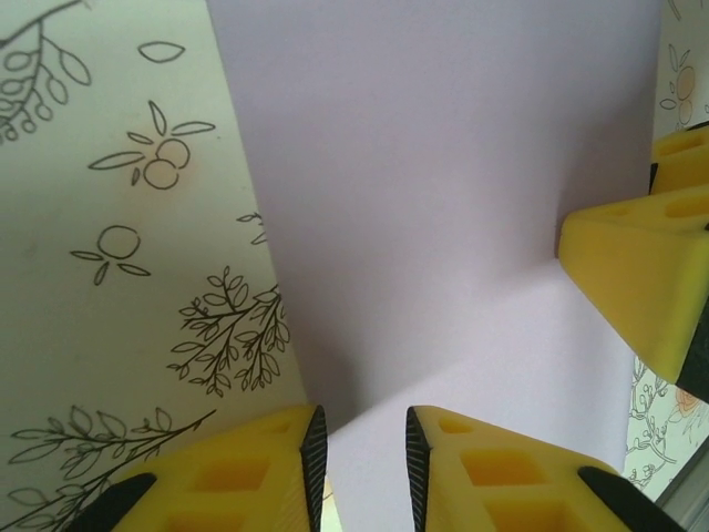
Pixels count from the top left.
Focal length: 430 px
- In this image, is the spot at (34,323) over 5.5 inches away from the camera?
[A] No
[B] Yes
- A
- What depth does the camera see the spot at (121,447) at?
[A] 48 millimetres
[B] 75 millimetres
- B
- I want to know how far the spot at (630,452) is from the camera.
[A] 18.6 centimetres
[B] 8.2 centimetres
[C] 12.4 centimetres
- A
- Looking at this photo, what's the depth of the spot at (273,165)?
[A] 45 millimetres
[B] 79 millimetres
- B
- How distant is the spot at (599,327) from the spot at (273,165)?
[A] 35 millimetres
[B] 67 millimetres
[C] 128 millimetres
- C
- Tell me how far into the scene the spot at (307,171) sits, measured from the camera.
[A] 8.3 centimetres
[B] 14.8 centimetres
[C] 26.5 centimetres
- A
